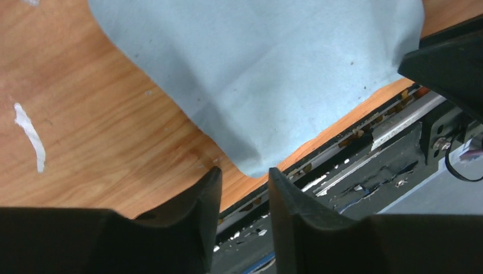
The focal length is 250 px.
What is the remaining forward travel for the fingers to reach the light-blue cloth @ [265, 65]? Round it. Around 0.03 metres to go.
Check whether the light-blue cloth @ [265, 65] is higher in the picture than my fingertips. Yes.
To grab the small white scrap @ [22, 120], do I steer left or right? Left!
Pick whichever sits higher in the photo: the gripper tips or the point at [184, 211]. The gripper tips are higher in the photo.
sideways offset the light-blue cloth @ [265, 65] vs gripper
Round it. It's 0.01 metres right.
